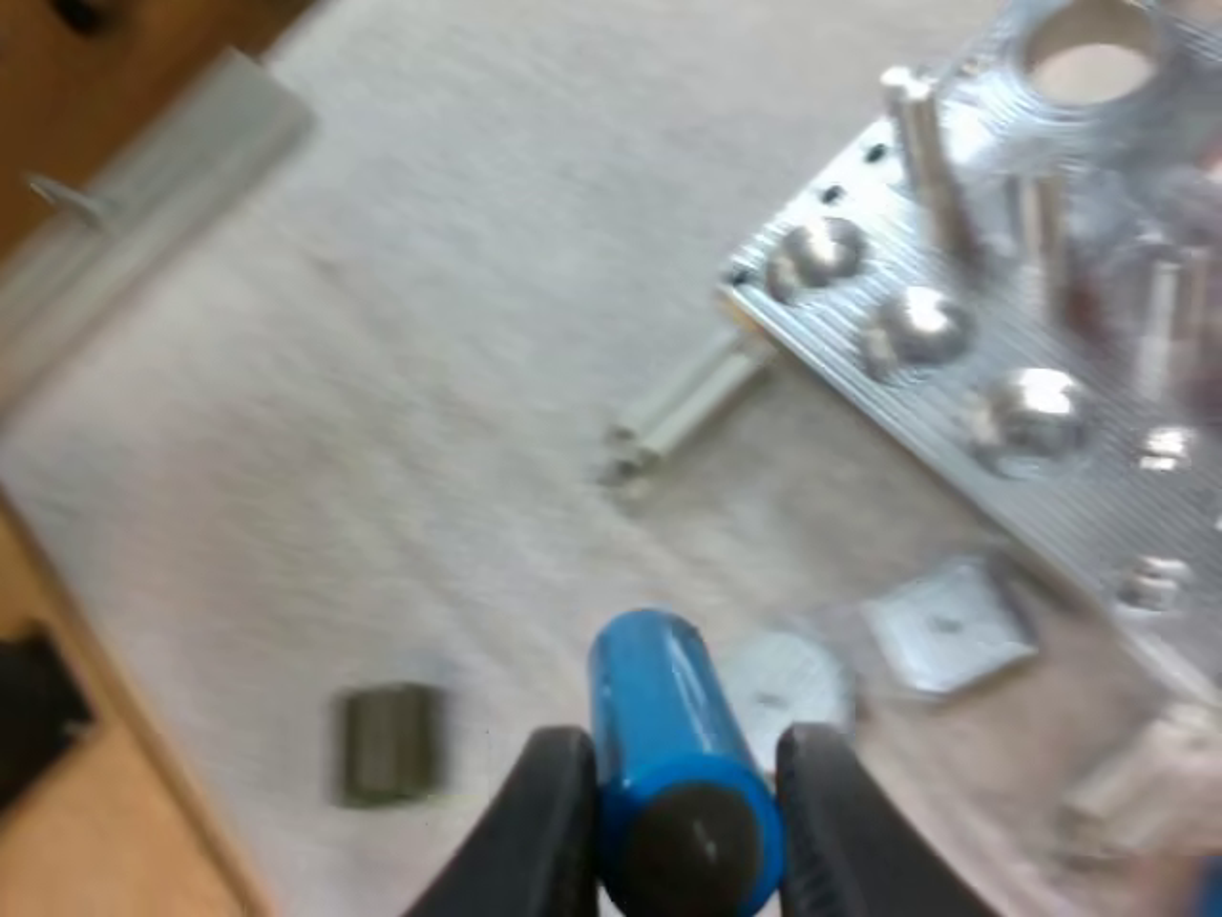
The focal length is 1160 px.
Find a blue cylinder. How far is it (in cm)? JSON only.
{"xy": [690, 822], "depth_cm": 9.7}
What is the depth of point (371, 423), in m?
0.547
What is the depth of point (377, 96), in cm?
64.4
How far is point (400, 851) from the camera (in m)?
0.454
